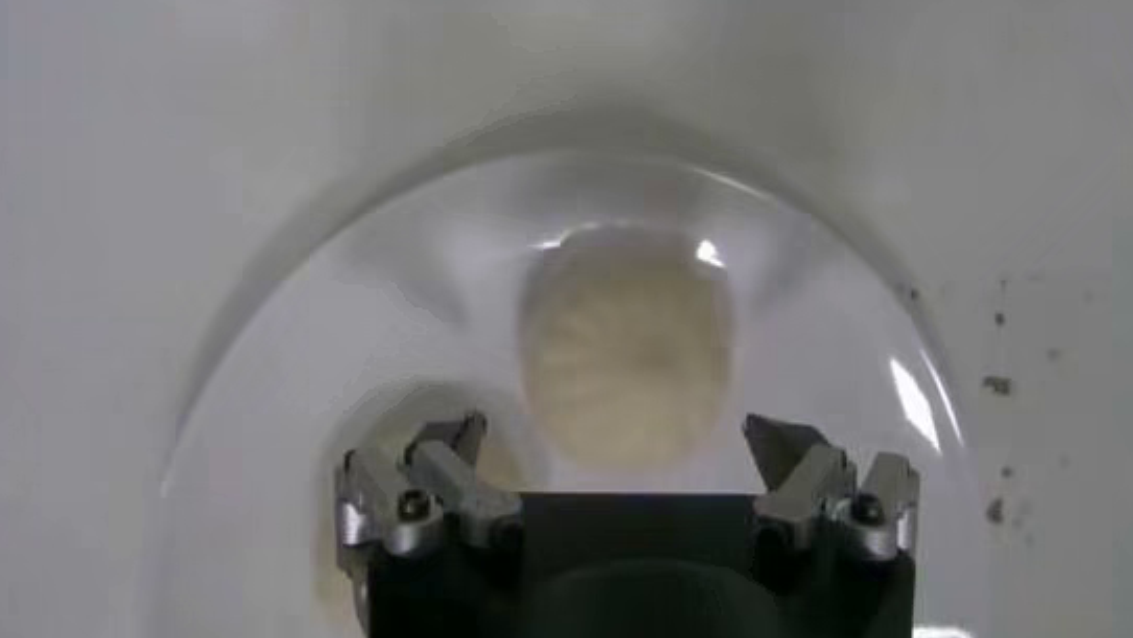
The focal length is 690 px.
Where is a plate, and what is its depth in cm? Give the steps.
Pixel: (389, 321)
Endpoints: (198, 400), (951, 397)
Apparent size = sqrt((951 - 198)^2 + (400 - 397)^2) = 753 px
Real size ≈ 29.4 cm
Distance from the camera = focal length * real size / apparent size = 690 * 29.4 / 753 = 26.9 cm
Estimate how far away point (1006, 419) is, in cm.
31.0
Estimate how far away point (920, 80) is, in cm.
30.6
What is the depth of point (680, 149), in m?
0.290
